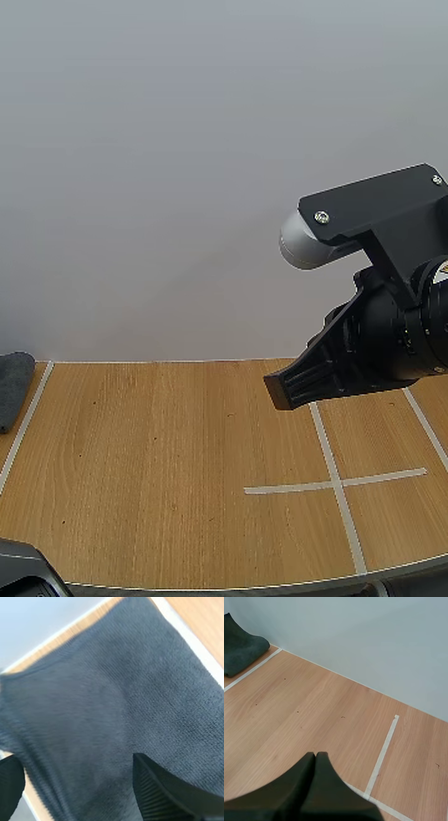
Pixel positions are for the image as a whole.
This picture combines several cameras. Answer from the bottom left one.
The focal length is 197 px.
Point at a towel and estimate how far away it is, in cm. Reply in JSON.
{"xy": [106, 713], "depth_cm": 21.5}
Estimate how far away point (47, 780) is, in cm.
21.9
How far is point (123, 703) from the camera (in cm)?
21.3
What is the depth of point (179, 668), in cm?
20.6
